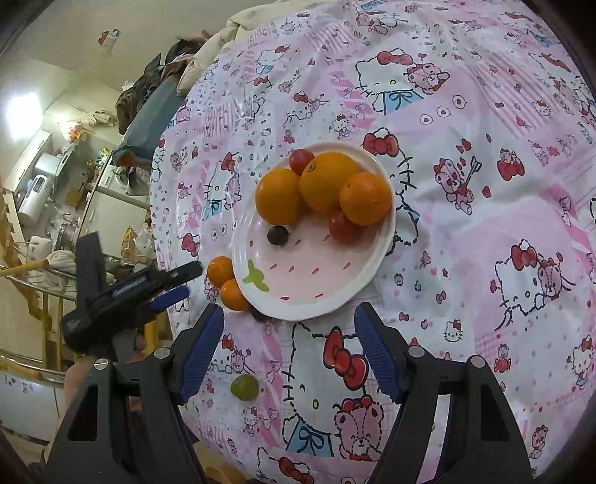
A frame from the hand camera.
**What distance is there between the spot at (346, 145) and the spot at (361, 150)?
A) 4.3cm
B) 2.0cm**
B

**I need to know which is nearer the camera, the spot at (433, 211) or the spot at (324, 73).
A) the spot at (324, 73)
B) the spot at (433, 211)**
B

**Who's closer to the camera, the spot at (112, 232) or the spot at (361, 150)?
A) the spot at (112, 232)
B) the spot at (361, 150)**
B

